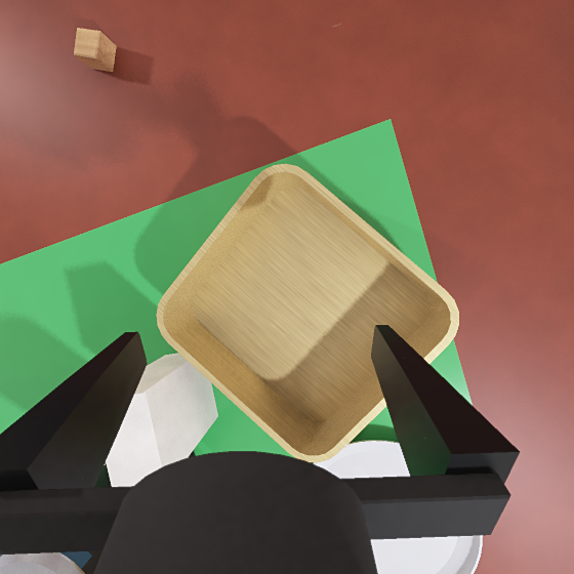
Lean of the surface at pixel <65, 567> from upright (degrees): 45
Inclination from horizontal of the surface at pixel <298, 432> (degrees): 90
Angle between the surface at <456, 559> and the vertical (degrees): 70
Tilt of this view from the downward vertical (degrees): 10
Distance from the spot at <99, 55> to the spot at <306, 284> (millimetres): 226
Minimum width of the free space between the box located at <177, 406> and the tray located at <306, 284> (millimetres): 10
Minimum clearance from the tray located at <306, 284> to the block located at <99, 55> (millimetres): 157
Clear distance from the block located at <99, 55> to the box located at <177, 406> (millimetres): 227
